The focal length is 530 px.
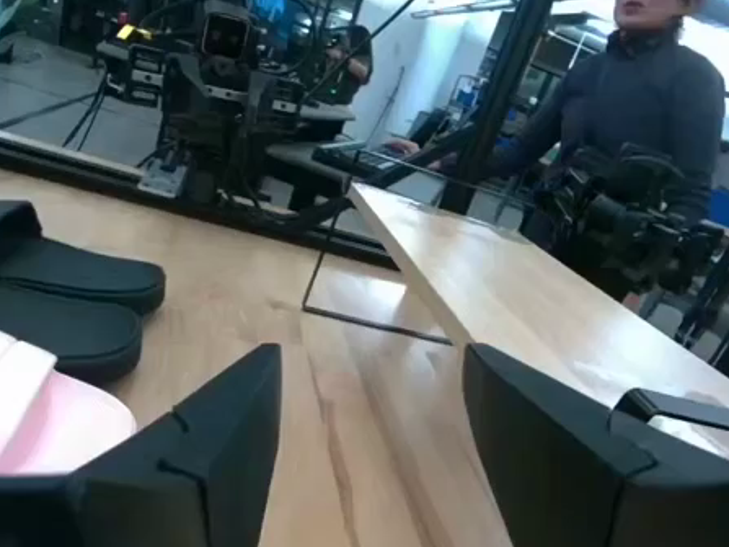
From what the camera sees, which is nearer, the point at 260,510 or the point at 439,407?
the point at 260,510

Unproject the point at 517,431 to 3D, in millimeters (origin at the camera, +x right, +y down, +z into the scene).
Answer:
(24, 25, 84)

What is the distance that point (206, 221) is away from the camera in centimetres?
72.3

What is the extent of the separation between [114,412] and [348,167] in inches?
35.61

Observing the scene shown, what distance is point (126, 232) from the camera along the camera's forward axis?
59.0 centimetres

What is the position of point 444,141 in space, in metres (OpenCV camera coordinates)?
(0.115, -0.193, 0.781)

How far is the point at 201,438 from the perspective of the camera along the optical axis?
0.065 m

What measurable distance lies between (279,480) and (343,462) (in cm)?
5.1

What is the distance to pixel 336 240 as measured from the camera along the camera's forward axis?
807 mm

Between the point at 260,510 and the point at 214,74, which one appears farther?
the point at 214,74

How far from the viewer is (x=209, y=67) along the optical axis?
0.542m

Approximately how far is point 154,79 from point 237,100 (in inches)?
3.33

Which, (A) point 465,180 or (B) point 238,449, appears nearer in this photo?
(B) point 238,449

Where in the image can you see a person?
[628,120]

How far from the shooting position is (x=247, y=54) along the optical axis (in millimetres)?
556

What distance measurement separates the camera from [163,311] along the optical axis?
461 millimetres

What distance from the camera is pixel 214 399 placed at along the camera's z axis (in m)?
0.077

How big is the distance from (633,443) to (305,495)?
28.3 cm
